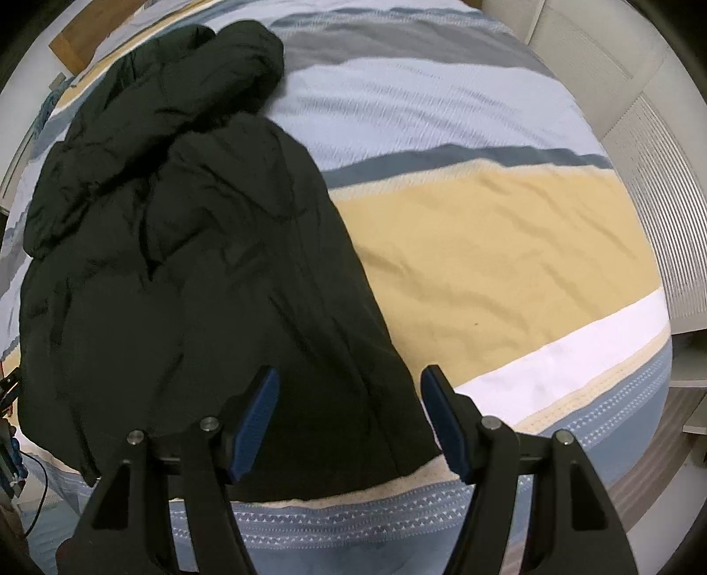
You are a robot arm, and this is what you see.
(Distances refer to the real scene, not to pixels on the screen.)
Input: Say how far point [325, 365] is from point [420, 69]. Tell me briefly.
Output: That's roughly 0.342 meters.
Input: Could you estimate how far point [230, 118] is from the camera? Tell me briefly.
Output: Looks like 0.186 meters.
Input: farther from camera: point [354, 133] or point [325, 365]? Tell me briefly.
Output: Point [354, 133], I'd say.
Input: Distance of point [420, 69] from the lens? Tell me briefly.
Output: Approximately 0.236 meters.
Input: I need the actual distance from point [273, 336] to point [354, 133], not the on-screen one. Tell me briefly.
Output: Around 0.192 meters.
